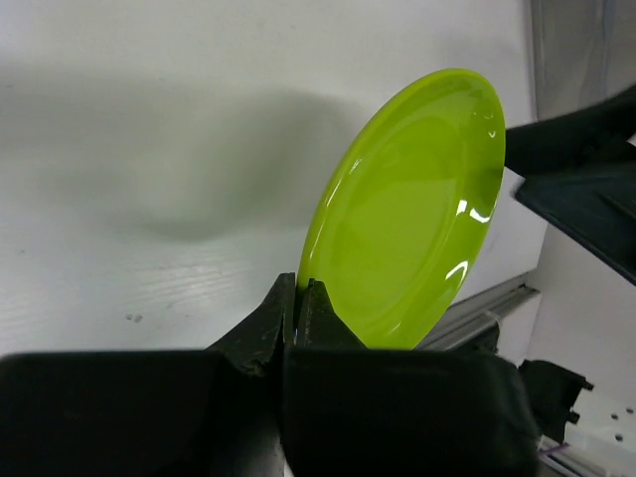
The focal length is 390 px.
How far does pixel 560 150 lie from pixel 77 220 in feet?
0.907

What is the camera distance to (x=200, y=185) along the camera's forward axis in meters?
0.227

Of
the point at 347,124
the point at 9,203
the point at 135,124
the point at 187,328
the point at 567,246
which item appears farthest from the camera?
the point at 567,246

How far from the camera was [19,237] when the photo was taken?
0.174 metres

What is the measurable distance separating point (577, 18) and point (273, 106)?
1.832 ft

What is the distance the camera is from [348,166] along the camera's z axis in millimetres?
129

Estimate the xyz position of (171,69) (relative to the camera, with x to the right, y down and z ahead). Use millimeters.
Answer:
(-76, -89, 199)

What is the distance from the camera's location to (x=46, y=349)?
0.633 ft

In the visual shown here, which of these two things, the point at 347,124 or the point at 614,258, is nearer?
the point at 614,258

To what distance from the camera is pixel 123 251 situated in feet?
0.678

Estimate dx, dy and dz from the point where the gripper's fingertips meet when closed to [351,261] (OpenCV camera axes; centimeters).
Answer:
(2.1, -0.8, 3.0)

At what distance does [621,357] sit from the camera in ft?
2.197

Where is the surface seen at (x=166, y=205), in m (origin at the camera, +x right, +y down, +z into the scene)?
(-0.084, -0.021, 0.216)

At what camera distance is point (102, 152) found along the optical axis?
18.8cm

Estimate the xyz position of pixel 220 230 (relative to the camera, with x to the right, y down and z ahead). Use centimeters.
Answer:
(-6.1, -0.8, 24.3)

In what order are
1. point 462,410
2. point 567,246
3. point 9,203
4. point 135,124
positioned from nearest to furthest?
point 462,410
point 9,203
point 135,124
point 567,246

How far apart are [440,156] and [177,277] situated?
16.3cm

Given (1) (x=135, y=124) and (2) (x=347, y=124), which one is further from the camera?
(2) (x=347, y=124)

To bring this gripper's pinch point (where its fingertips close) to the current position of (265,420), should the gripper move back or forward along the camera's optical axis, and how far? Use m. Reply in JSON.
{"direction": "back", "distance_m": 0.092}

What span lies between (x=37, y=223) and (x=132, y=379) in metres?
0.185

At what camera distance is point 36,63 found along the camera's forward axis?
162 millimetres

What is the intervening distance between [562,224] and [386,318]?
0.327 ft

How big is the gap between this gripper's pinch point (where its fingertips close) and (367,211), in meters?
0.049

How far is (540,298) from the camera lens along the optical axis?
2.490ft

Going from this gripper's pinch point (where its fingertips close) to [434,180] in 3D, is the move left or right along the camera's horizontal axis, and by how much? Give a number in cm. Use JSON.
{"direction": "right", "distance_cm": 6.7}

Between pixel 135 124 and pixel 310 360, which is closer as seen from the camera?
pixel 310 360

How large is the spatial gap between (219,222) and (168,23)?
10.9 cm
